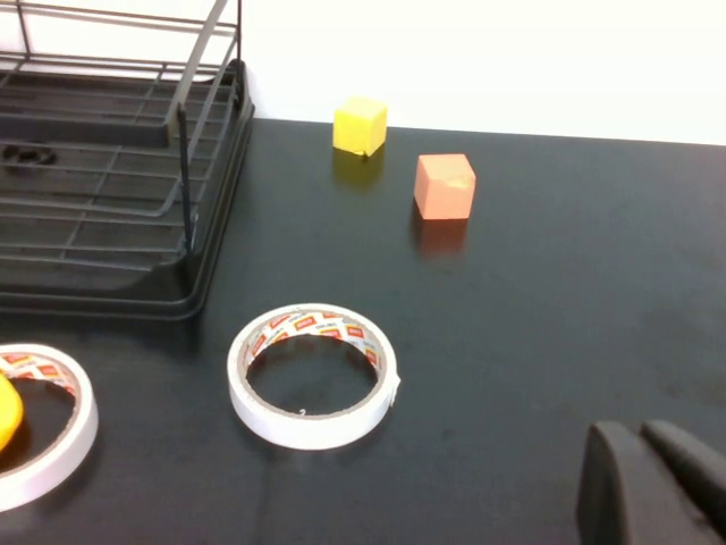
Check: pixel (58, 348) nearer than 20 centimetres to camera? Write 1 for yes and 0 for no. 0
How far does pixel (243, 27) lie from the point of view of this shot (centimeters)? approx. 61.7 centimetres
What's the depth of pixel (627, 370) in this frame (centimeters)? approx. 44.4 centimetres
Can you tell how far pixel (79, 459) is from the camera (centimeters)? approx. 34.8 centimetres
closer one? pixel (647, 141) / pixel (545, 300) pixel (545, 300)
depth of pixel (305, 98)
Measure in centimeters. approx. 65.9 centimetres
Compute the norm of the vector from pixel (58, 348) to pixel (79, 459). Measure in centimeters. approx. 8.9 centimetres
